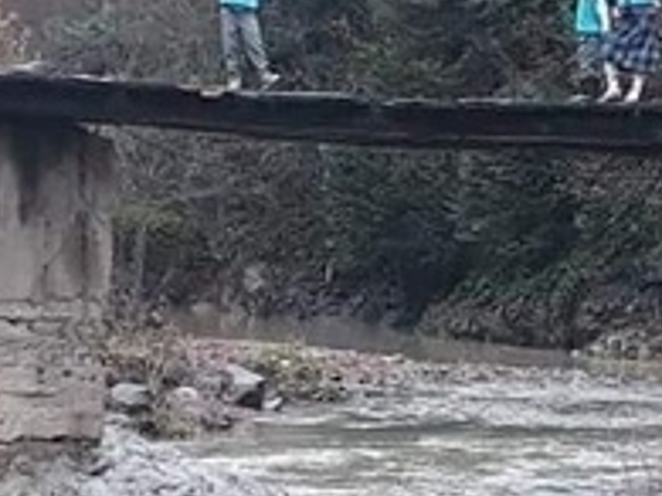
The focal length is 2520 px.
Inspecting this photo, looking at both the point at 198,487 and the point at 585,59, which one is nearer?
the point at 198,487

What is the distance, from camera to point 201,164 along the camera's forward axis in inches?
1909

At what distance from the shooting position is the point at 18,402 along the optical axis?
1786 cm

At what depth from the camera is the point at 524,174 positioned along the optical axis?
41.2 m

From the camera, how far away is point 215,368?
2956cm

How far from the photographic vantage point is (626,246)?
39391mm

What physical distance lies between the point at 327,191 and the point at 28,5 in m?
20.1

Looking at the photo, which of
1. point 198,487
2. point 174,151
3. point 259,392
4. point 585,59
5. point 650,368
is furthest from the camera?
point 174,151

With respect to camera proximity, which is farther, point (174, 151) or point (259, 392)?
point (174, 151)

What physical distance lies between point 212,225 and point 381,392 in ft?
60.2

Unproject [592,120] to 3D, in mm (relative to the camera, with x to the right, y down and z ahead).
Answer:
(1899, -927, 18292)

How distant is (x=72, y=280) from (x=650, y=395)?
13626 mm

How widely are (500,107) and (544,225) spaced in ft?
75.6

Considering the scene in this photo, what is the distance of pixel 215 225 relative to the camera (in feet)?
159

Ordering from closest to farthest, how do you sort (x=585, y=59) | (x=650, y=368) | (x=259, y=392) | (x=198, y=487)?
(x=198, y=487), (x=585, y=59), (x=259, y=392), (x=650, y=368)

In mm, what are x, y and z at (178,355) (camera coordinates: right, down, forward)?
(-1775, 1248, 29643)

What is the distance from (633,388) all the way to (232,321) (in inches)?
586

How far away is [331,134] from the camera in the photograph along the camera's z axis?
19.2 meters

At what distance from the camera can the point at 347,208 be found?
4486 centimetres

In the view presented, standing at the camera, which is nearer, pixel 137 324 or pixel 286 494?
pixel 286 494

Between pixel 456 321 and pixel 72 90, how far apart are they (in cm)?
2476

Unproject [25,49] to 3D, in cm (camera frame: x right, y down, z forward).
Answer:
(-624, -407, 5236)

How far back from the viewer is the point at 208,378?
94.7 ft
